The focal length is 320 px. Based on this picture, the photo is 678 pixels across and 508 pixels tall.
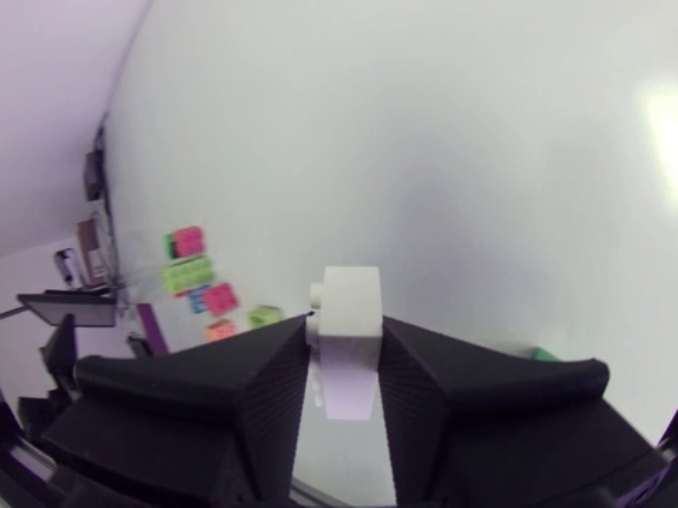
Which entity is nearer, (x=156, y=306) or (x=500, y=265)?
(x=500, y=265)

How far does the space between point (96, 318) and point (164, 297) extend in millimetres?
783

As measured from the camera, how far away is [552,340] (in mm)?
148

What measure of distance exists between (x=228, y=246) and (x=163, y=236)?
0.778ft

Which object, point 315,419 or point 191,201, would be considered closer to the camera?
point 315,419

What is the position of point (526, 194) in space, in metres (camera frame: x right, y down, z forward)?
(0.094, -0.029, 0.141)

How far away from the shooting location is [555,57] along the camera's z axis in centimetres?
10.7

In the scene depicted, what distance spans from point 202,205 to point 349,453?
33.3 centimetres

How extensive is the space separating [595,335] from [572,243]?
0.180ft

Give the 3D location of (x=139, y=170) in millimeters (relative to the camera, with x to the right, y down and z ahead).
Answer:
(-390, -157, 523)

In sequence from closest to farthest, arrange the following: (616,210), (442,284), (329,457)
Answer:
(616,210), (442,284), (329,457)

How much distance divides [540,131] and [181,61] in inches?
16.19

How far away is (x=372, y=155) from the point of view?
194mm

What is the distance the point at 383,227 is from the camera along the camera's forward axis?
20.4cm

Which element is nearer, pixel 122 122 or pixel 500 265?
pixel 500 265

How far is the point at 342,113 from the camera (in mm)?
198

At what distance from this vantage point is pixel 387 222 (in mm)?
201

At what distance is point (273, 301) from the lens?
1.019ft

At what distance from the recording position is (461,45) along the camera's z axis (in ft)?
0.446

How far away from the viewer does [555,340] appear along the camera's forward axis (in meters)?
0.146

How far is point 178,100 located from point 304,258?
0.287 metres

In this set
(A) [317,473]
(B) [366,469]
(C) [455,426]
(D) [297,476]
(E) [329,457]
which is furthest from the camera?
(D) [297,476]

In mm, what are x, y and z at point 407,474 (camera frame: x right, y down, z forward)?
(17, 57, 68)
